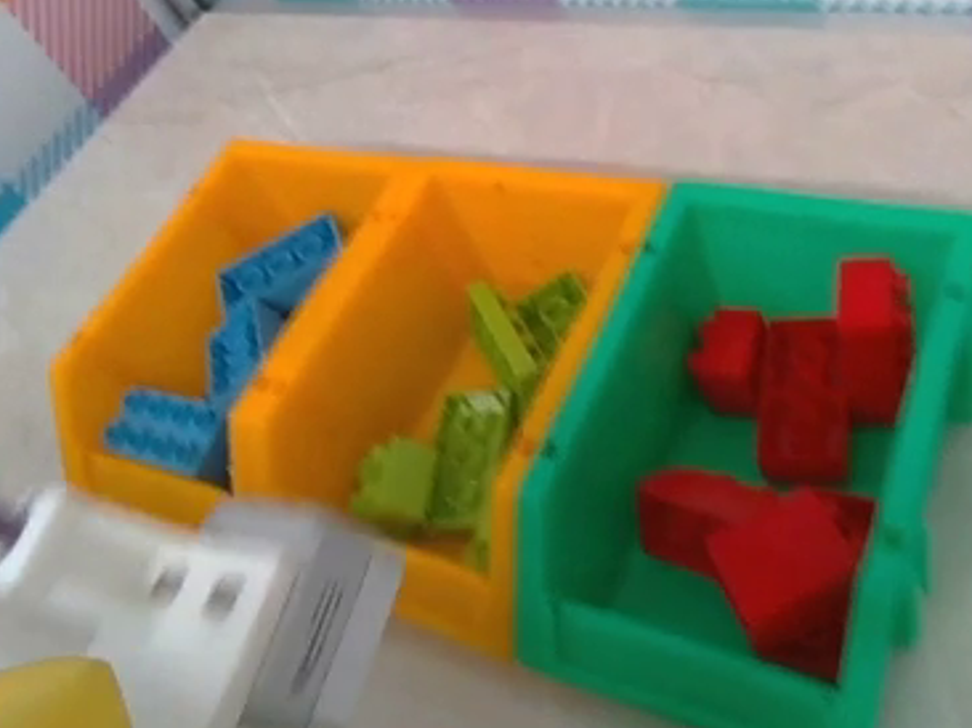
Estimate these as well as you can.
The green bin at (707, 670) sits 238 millimetres from the gripper's fingertips.
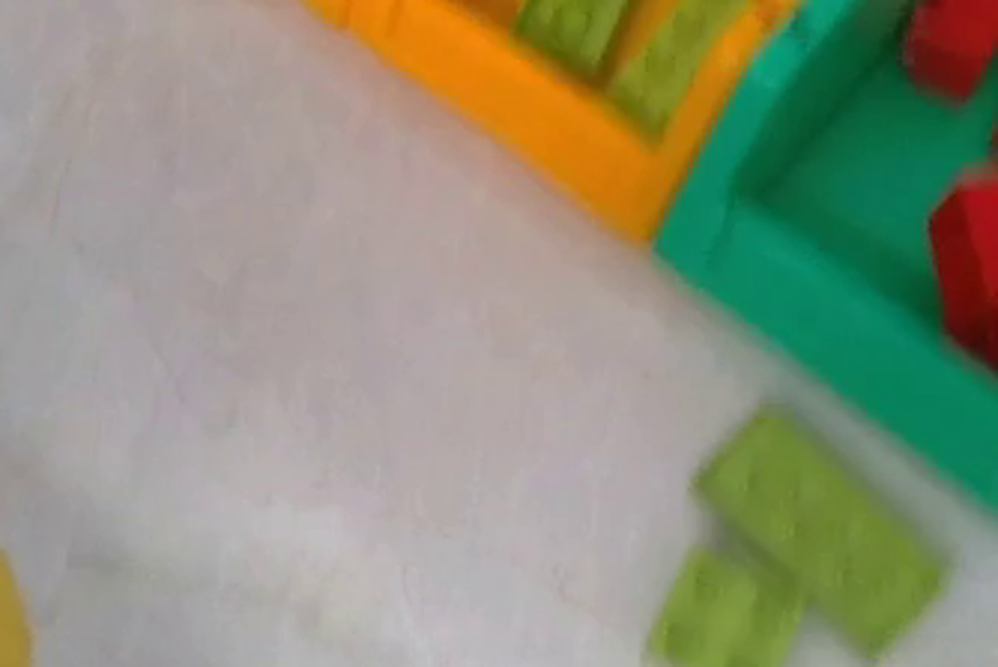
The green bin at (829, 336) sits 220 millimetres from the gripper's fingertips.
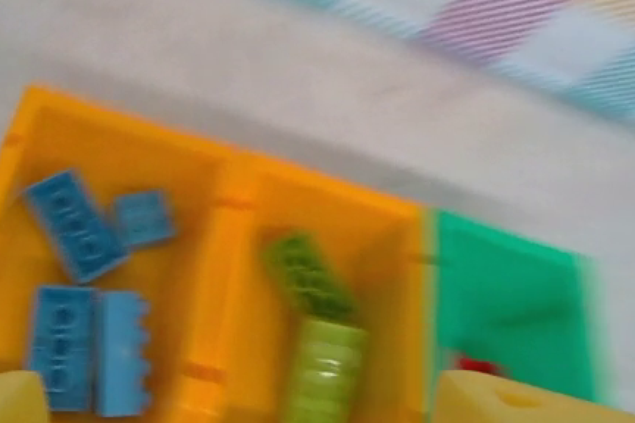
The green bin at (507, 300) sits 378 millimetres from the gripper's fingertips.
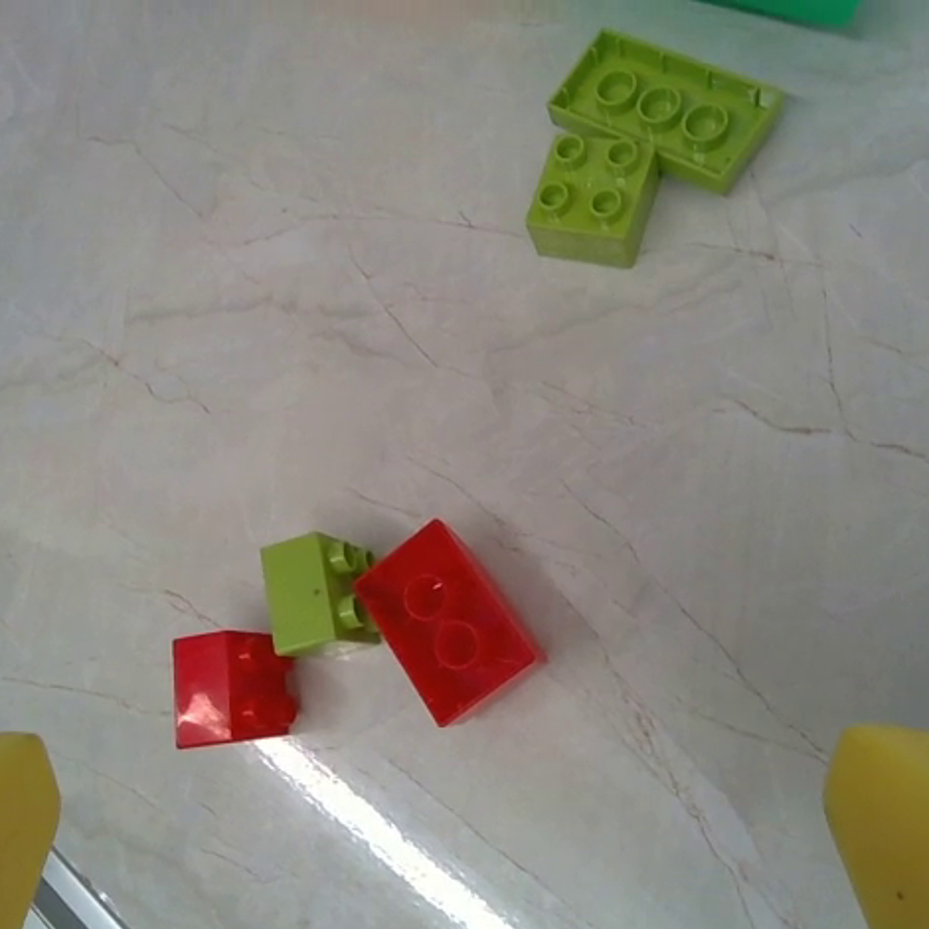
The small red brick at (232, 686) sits 141 millimetres from the gripper's fingertips.
